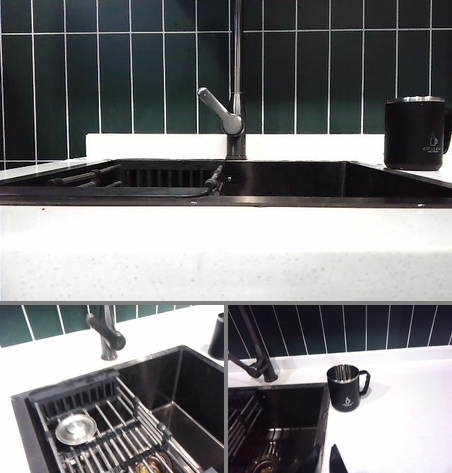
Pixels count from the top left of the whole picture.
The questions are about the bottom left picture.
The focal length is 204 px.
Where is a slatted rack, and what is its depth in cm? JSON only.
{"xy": [107, 438], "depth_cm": 44.7}
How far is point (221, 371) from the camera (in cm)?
53.3
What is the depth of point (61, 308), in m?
0.51
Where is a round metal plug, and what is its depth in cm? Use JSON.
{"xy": [75, 429], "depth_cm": 44.3}
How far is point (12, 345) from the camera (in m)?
0.50
